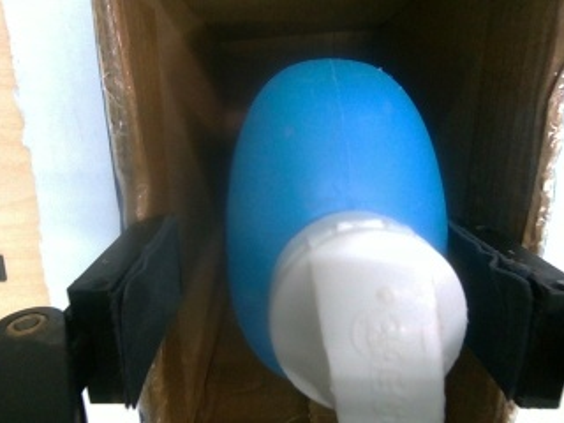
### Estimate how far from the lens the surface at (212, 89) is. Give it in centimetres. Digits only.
18.9

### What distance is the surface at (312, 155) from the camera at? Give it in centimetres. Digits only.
7.2

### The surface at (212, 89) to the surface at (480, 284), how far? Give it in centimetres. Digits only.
15.4

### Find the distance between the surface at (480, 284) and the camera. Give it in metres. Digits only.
0.078

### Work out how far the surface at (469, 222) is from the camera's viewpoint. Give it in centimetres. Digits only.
8.6

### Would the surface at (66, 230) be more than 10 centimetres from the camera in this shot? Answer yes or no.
Yes

